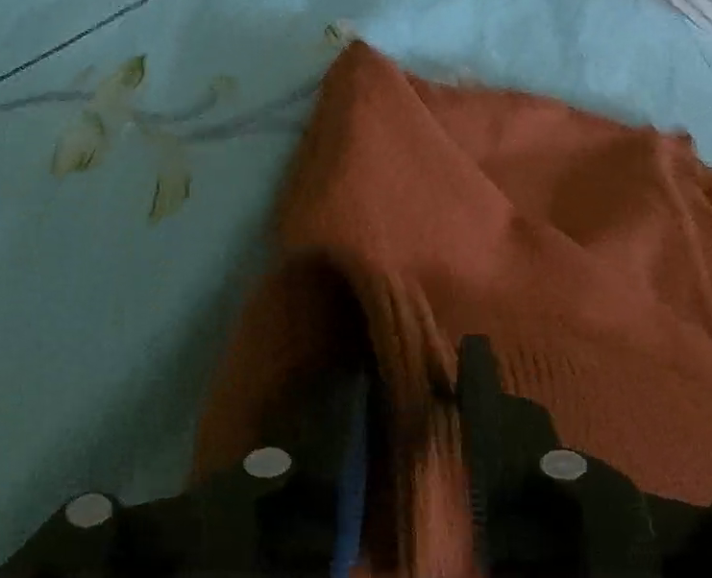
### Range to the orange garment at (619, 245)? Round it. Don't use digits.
Twenty centimetres

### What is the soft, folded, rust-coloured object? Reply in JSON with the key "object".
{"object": "knit garment"}

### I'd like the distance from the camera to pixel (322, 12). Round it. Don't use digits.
Twenty-two centimetres

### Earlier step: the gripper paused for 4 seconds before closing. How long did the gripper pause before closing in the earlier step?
The gripper paused for 4 seconds before closing.

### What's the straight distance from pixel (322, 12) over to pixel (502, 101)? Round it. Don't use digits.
Eight centimetres

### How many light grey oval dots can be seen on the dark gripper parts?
There are three light grey oval dots.

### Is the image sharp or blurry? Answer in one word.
Blurry

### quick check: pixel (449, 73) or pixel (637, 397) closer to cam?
Pixel (637, 397)

